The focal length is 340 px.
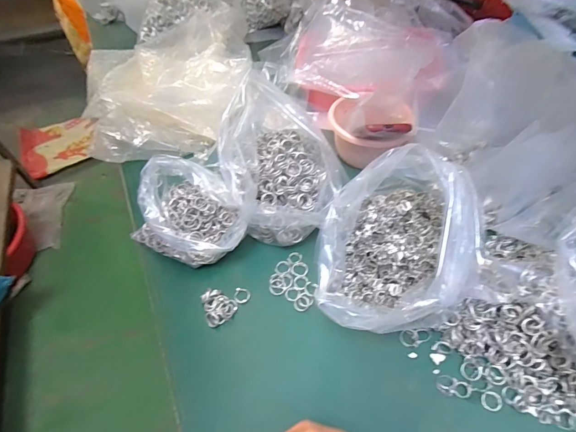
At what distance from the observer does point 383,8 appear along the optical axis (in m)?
0.72

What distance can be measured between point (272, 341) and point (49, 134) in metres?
1.93

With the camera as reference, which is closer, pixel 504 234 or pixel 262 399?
pixel 262 399

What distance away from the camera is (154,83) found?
756 millimetres

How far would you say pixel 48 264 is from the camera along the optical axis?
1310 millimetres

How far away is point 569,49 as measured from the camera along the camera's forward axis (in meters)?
0.57

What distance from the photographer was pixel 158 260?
0.50m

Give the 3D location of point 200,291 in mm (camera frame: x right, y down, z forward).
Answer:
(-120, 104, 468)

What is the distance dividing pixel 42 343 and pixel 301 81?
125.2 centimetres

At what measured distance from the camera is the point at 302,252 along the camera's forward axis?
19.89 inches

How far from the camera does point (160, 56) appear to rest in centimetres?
83.4

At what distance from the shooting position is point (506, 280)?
409 mm

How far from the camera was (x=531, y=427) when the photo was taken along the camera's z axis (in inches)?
14.22

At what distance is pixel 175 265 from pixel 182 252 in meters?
0.04

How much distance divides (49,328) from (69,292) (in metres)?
0.14

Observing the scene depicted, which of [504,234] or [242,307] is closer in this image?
[242,307]

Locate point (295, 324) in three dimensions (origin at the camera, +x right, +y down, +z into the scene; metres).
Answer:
(0.010, 0.141, 0.437)

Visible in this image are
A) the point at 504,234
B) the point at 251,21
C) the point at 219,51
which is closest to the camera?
the point at 504,234

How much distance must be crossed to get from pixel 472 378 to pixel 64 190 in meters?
1.70

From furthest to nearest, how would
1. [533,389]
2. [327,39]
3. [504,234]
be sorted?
[327,39] > [504,234] > [533,389]

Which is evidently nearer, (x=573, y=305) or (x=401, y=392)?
(x=573, y=305)

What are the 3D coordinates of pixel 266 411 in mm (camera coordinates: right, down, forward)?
(-24, 217, 371)

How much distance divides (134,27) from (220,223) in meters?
0.78
